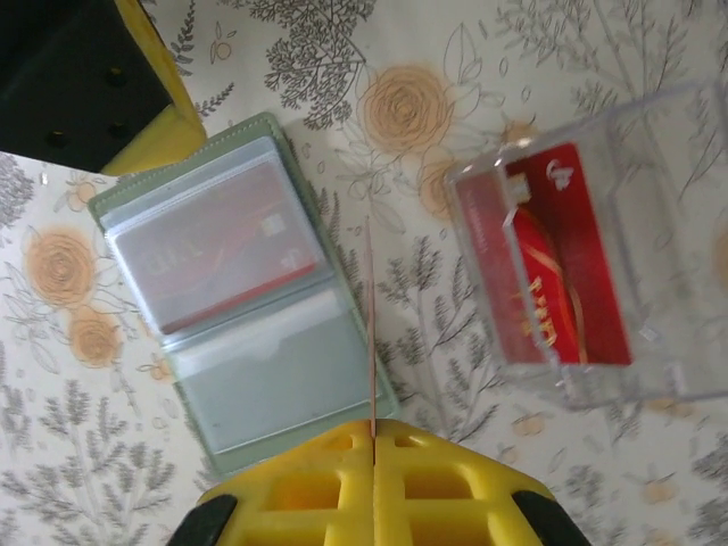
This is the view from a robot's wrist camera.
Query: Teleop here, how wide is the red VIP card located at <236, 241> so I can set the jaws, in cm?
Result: 5.4
